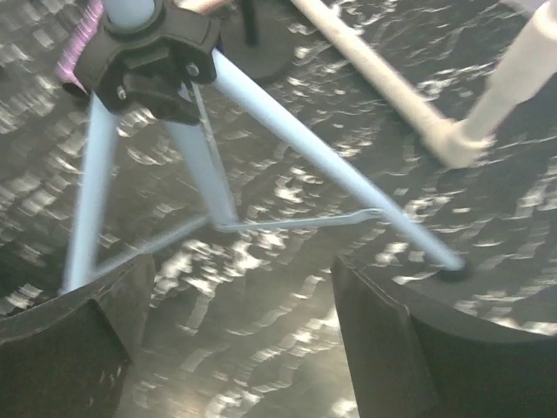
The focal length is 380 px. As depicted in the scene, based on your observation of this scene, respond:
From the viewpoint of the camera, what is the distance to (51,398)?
6.7 cm

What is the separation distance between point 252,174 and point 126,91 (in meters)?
0.27

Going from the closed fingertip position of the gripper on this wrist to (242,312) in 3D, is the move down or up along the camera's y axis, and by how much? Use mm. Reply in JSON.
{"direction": "down", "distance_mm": 77}

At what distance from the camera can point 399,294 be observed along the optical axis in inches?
3.95

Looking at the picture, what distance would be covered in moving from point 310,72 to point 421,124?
0.491ft

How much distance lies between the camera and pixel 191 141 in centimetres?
21.7

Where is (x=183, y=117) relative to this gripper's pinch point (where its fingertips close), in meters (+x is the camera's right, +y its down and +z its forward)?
(-0.027, -0.060, 0.012)

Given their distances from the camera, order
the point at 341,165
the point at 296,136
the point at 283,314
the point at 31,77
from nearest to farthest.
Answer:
the point at 296,136 < the point at 341,165 < the point at 283,314 < the point at 31,77

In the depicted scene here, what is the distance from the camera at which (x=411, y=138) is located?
0.43 meters

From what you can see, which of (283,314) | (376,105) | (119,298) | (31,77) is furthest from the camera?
(31,77)

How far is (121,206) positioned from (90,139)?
0.25 meters

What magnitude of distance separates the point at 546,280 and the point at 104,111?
39.0cm

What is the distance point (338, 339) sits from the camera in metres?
0.34

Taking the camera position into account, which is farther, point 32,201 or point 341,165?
point 32,201

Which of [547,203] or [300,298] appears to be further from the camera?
[547,203]

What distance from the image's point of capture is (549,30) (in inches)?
9.82

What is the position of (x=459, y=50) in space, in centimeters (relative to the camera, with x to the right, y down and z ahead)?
(21.7, -19.1, 47.4)

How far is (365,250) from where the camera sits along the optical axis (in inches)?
14.79

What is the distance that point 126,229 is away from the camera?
15.50 inches

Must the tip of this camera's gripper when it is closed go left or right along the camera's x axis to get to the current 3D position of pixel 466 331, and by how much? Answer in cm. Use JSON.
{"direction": "right", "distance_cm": 4.9}

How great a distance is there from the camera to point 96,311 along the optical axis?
0.288 ft

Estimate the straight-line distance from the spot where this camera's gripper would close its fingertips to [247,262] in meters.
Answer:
0.23

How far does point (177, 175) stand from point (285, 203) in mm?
126

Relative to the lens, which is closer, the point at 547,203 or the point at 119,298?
the point at 119,298

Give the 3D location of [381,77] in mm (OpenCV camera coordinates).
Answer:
(114, -148, 434)

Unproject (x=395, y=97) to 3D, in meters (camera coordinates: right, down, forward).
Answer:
(0.127, -0.122, 0.427)

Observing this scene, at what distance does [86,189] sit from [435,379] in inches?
6.84
